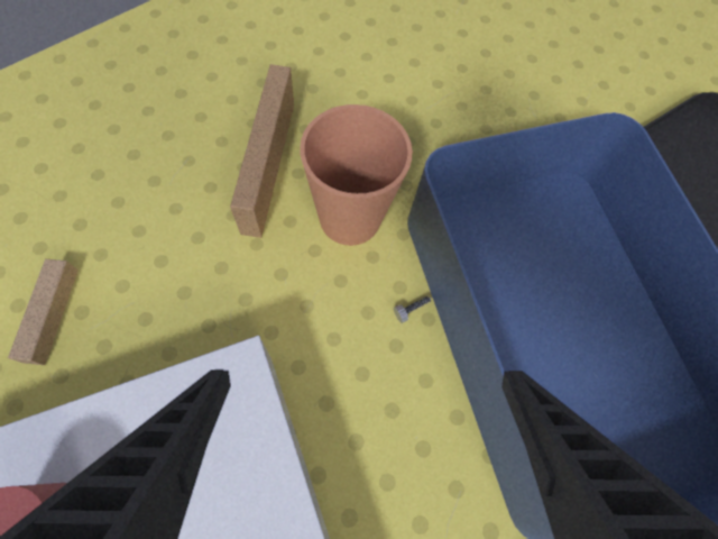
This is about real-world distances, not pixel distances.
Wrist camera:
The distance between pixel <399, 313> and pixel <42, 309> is 26 cm.
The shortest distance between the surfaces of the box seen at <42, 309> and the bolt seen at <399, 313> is 25 cm.
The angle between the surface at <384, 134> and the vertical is 7°.
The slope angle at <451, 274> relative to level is 90°.
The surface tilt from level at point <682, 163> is 0°.
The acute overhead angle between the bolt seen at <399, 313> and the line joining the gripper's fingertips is 30°.
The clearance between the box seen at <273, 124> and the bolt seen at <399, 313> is 12 cm.
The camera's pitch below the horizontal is 68°.
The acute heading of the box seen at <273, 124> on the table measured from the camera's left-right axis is 82°.
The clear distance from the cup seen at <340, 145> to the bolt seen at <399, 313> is 6 cm.
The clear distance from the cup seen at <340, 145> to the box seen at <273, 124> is 4 cm.
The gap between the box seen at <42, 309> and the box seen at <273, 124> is 13 cm.
